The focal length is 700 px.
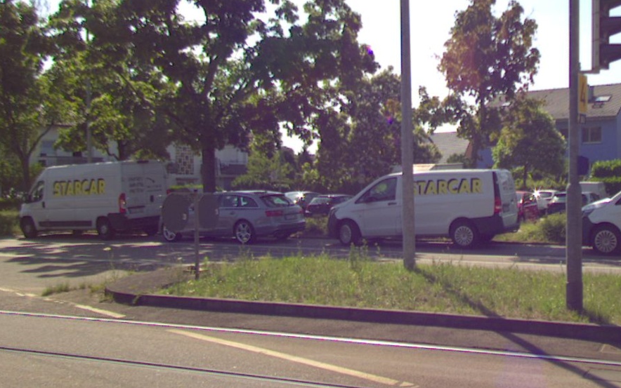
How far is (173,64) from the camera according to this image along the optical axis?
23997 millimetres

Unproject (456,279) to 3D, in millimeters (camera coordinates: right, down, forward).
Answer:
(1838, 1042, 8635)

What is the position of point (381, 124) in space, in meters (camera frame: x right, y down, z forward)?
(4.88, -4.57, 46.95)

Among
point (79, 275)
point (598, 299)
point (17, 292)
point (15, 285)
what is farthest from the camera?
point (79, 275)

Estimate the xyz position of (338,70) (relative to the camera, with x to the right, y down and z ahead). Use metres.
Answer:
(1.02, -4.16, 24.29)

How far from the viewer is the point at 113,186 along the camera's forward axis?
23168mm

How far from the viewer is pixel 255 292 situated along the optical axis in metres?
8.89

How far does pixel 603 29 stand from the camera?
22.0 ft

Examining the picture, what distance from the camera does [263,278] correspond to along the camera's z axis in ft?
31.6

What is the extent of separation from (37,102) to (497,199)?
73.5 feet

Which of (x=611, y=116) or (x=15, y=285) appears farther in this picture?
(x=611, y=116)

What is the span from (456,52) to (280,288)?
408 inches

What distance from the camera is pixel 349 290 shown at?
839 centimetres

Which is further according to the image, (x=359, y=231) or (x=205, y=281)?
(x=359, y=231)

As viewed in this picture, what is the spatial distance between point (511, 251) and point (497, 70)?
17.7 ft

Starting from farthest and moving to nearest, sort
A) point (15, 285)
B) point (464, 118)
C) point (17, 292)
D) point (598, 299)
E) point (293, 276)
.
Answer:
1. point (464, 118)
2. point (15, 285)
3. point (17, 292)
4. point (293, 276)
5. point (598, 299)

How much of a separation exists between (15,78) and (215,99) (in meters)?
8.10

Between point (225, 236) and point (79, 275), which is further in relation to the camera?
point (225, 236)

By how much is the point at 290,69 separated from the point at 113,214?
7.21m

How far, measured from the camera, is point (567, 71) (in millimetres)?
6844

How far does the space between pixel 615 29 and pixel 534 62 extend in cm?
1207

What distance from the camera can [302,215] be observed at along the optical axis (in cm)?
2052

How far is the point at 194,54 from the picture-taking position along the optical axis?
26421 millimetres
